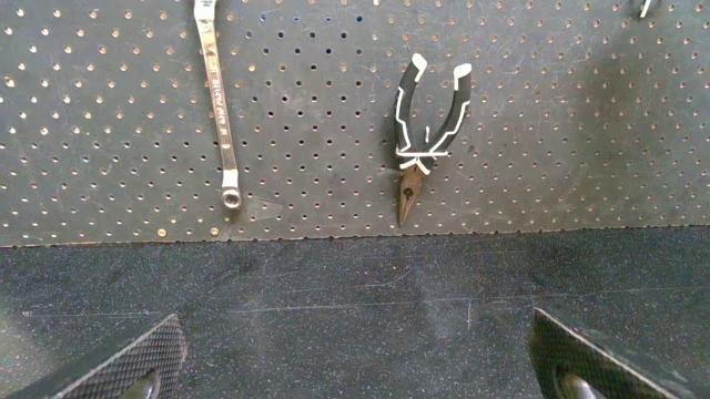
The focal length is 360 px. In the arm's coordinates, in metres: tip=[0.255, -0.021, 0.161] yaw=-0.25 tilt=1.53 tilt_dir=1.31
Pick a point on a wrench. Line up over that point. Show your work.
Wrench: pixel (219, 105)
Going straight down, the gripper lands: below the image
Error right in the image: about -0.123 m
Error up in the image: about 0.230 m
Image right, in the arm's axes = (cos(yaw), sin(yaw)) = (cos(-0.25), sin(-0.25)) = (0.969, -0.247)
Image up, in the arm's axes = (-sin(yaw), cos(yaw)) = (0.247, 0.969)
Move = error right * image right + error up * image up = -0.123 * (0.969, -0.247) + 0.230 * (0.247, 0.969) = (-0.062, 0.253) m
Target = tip + move = (0.255, -0.021) + (-0.062, 0.253) = (0.193, 0.232) m
Length of the move = sqrt((-0.062)^2 + 0.253^2) = 0.260 m
Lined up to begin with (within 0.02 m)? 0.260 >= 0.02, so no
